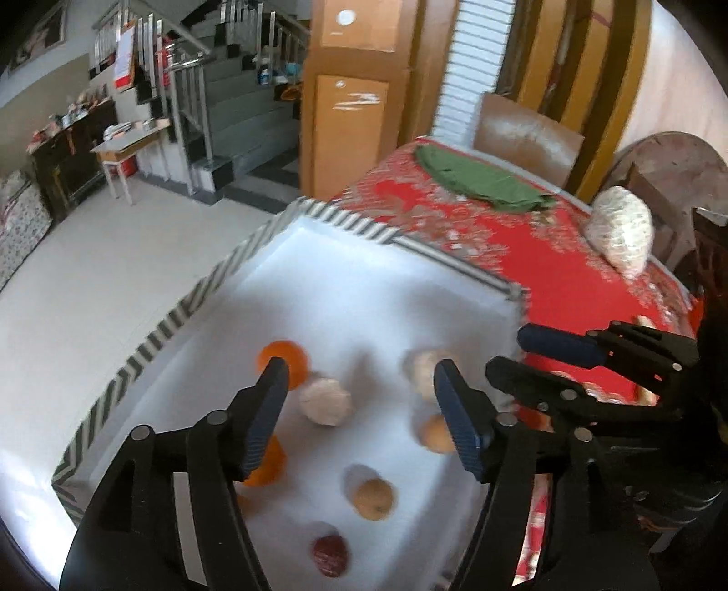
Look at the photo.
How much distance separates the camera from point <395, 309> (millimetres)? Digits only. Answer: 222
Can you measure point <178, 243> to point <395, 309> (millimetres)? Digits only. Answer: 1548
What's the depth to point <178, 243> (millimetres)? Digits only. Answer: 1314
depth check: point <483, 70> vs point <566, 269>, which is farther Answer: point <483, 70>
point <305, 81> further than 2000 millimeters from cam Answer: no
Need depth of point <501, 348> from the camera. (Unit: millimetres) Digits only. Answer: 202
